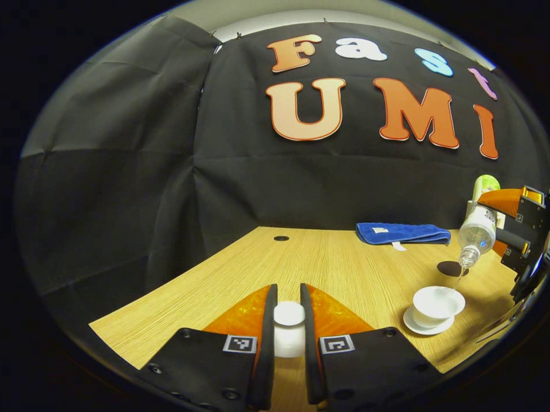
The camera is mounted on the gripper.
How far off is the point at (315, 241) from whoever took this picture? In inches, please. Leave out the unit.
24.7
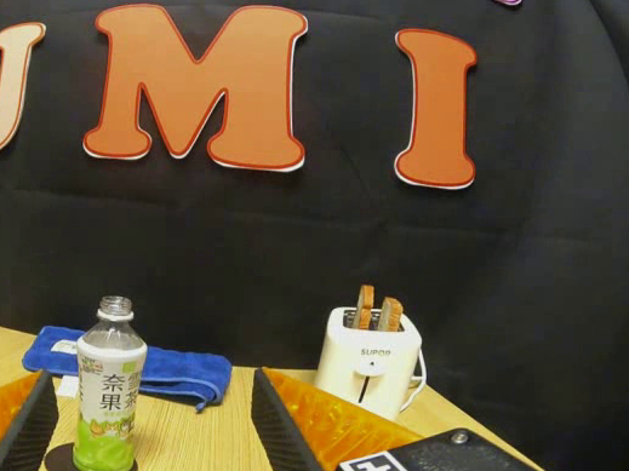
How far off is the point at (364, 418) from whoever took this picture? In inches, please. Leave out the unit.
4.8
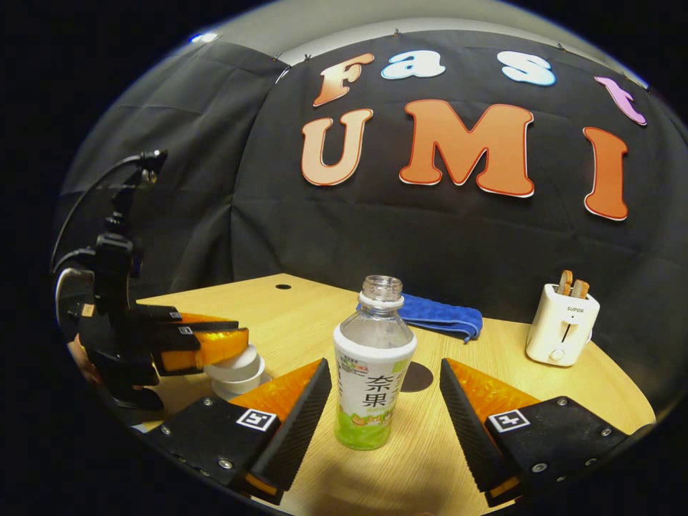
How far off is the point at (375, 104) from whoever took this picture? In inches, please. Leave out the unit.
22.3
